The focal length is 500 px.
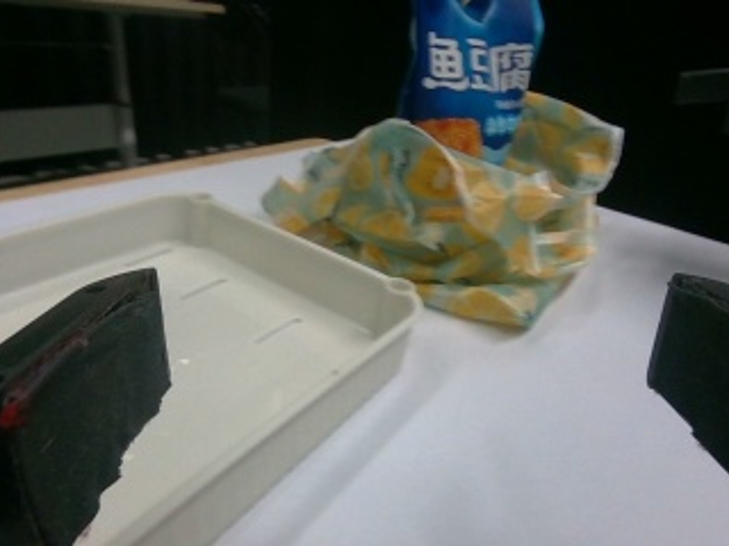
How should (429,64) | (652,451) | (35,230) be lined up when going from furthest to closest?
(429,64), (35,230), (652,451)

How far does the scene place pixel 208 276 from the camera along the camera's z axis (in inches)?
12.89

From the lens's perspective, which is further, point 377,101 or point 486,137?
point 377,101

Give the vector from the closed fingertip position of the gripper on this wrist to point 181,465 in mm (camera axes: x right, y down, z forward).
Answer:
(-84, 71, 86)

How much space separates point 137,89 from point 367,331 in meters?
2.372

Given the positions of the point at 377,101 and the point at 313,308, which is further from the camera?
the point at 377,101

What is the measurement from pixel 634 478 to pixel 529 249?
0.144 metres

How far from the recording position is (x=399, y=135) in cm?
29.5

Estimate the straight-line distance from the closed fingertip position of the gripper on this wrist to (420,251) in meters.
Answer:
0.215

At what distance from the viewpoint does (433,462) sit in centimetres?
21.7

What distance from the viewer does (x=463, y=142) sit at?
0.368m

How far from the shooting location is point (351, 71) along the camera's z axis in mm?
1507

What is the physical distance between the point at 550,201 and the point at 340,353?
16.0cm

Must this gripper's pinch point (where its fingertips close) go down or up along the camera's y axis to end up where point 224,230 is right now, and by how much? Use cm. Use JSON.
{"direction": "up", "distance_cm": 3.6}

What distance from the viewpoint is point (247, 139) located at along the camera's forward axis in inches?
109.65

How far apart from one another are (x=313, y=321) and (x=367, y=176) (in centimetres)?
10.2

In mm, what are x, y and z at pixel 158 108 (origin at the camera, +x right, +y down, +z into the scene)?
(-978, -784, 2333)

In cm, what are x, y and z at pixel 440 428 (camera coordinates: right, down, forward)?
(3.6, 7.4, 23.5)

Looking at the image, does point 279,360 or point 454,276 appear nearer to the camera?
point 279,360

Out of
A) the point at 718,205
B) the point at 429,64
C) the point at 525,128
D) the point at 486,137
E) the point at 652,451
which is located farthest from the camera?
the point at 718,205

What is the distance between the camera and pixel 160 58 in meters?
2.243

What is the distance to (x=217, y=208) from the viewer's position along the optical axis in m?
0.333

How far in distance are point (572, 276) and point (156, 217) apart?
319 mm

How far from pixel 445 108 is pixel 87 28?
5.886 feet

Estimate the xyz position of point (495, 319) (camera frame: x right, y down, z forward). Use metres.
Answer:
(0.080, 0.028, 0.302)

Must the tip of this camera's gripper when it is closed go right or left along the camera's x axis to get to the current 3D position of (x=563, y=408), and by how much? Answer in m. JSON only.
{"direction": "right", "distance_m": 0.095}

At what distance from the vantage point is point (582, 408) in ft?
0.853
